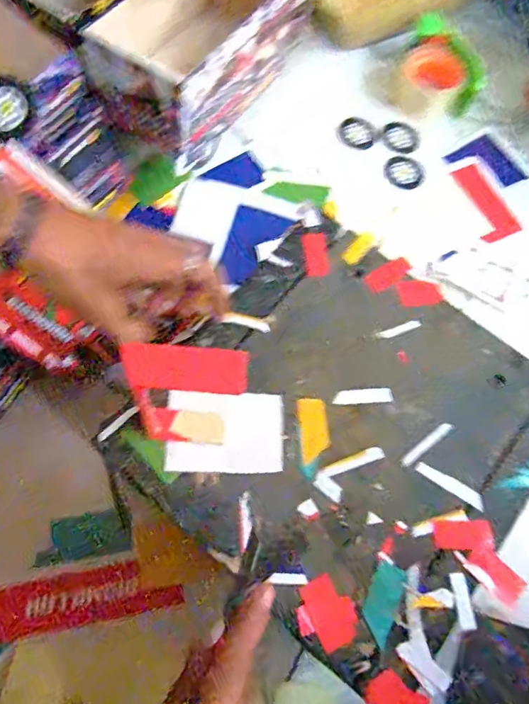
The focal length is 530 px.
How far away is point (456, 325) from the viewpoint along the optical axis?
44.8cm

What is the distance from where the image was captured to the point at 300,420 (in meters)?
0.404

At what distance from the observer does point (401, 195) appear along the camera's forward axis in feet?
2.404

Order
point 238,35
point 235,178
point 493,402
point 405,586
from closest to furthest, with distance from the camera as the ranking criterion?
point 405,586, point 493,402, point 238,35, point 235,178

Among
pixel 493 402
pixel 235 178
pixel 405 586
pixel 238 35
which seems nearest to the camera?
pixel 405 586

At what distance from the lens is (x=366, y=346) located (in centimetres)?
43.1

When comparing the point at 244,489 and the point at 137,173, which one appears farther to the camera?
the point at 137,173

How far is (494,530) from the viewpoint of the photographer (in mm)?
395

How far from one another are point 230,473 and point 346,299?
0.171m

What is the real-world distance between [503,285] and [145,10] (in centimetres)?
54.8

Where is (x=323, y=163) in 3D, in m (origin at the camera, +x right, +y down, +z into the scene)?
(0.080, -0.261, 0.736)

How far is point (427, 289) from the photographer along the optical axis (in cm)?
45.4

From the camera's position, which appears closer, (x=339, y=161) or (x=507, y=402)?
(x=507, y=402)

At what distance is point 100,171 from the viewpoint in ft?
1.920

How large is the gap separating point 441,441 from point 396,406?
4.1 centimetres

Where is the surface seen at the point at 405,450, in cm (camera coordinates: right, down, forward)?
(10.4, 7.3, 40.4)

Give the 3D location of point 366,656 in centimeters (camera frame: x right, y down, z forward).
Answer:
(6.5, 19.6, 35.1)

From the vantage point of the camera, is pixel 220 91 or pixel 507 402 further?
pixel 220 91

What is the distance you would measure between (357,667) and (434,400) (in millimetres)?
194

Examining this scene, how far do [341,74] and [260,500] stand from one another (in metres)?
0.646

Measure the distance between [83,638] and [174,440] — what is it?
274mm

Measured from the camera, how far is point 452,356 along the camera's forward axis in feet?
1.429

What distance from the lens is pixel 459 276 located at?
2.270ft
